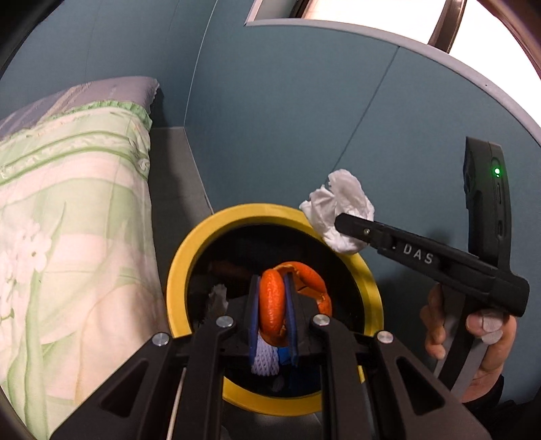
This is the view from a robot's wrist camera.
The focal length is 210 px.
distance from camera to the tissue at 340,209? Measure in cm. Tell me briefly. Its depth is about 17.8 centimetres.
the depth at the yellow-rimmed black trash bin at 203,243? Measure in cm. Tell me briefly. Somewhere near 23.3 centimetres.
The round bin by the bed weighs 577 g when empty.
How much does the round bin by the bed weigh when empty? It weighs 577 g when empty.
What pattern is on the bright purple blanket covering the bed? The bed cover isn't bright purple; it is pale green and cream, with a leaf and flower pattern.
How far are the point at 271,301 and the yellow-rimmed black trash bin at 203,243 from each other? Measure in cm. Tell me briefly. Roughly 15.5 centimetres in a straight line.
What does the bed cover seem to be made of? Woven fabric
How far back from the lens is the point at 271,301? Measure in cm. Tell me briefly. Roughly 10.2 centimetres.
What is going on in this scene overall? A hand-held gripper is holding a crumpled white item near a round, yellow-rimmed bin with some things inside. A bed with pale green and cream bedding is on the left, and a blue-grey wall is behind.
